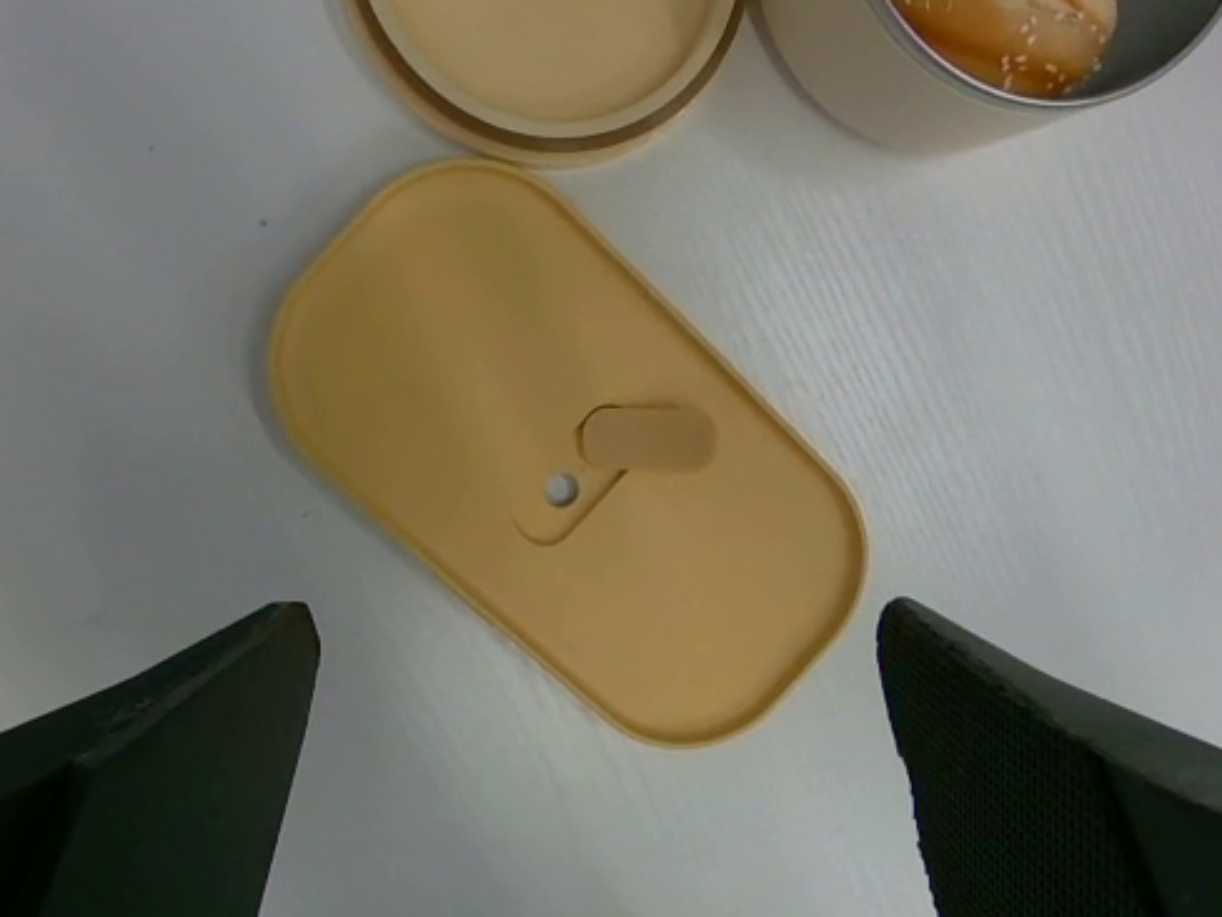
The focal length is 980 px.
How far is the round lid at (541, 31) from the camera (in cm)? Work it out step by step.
Physical span ~ 10.3 cm
Opposite edges: (366, 31), (734, 31)
Span in pixels = 734 - 366 = 368 px
Depth = focal length * physical span / span in pixels = 980 * 10.3 / 368 = 27.4 cm
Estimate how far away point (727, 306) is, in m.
0.294
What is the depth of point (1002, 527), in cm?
31.9
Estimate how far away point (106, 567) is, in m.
0.270
